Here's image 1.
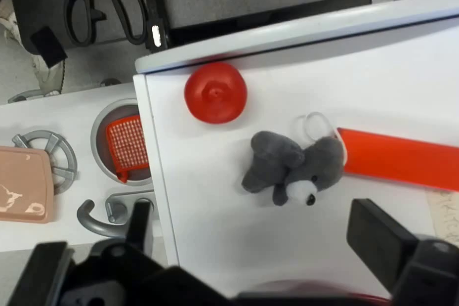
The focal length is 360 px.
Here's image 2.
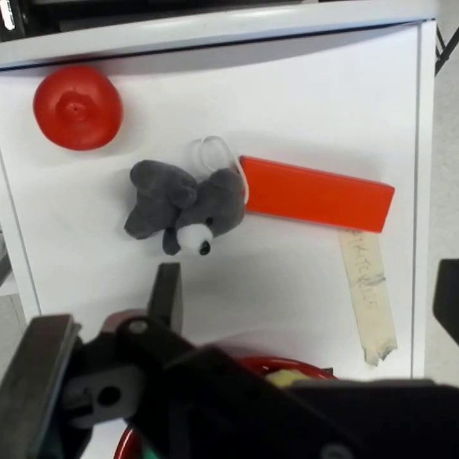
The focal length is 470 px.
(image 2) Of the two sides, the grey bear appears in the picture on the left.
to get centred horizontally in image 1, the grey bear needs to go left.
